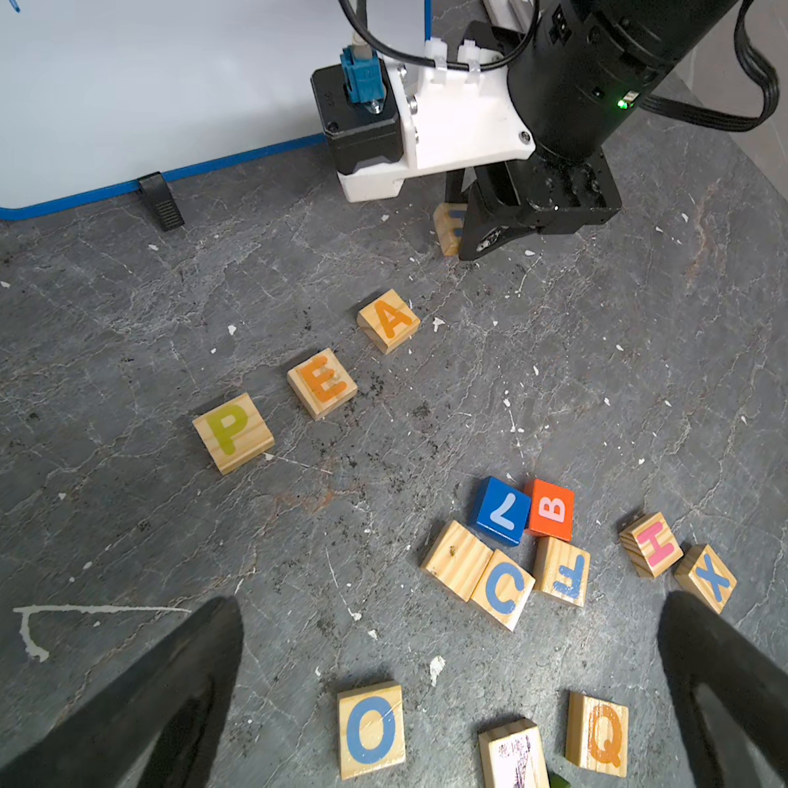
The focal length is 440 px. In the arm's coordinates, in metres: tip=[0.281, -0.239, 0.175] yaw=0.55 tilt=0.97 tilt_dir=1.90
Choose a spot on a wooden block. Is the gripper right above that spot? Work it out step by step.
Wooden block: at (371, 707)
Where the gripper would land: (361, 618)
Gap right in the image ≈ 0.005 m
Gap up in the image ≈ -0.035 m
Image right, in the arm's axes = (cos(yaw), sin(yaw)) = (cos(0.55), sin(0.55)) = (0.853, 0.523)
Image up, in the arm's axes = (-sin(yaw), cos(yaw)) = (-0.523, 0.853)
Move = gap right · image right + gap up · image up = 0.005 · (0.853, 0.523) + (-0.035) · (-0.523, 0.853) = (0.023, -0.027) m
New position = tip + move = (0.281, -0.239) + (0.023, -0.027) = (0.304, -0.266) m
Length of the move = √(0.023² + (-0.027)²) = 0.035 m
Lined up (within 0.02 m)? 0.035 ≥ 0.02, so no
